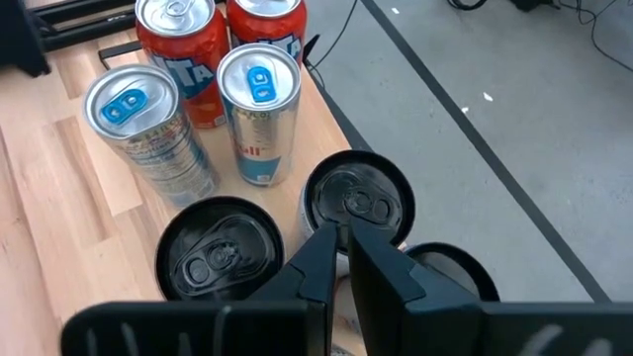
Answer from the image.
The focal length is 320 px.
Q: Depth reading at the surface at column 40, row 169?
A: 17.3 inches
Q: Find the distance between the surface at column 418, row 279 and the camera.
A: 2.6 inches
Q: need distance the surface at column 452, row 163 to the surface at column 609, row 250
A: 31.2 inches
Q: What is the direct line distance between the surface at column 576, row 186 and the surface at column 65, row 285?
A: 77.1 inches
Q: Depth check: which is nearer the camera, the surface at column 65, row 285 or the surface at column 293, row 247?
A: the surface at column 293, row 247
